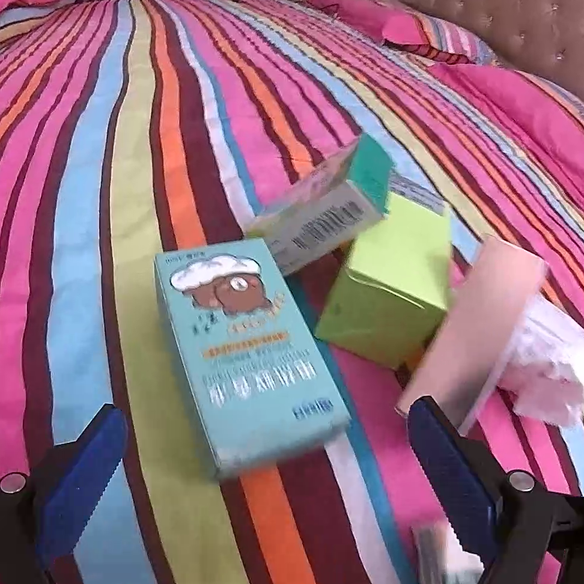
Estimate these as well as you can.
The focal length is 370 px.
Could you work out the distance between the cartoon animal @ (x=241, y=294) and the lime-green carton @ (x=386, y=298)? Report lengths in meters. 0.061 meters
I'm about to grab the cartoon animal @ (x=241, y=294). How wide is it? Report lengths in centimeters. 3.0 centimeters
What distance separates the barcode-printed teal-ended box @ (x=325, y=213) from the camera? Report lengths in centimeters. 14.9 centimeters
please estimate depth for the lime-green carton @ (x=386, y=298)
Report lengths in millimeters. 149 millimeters
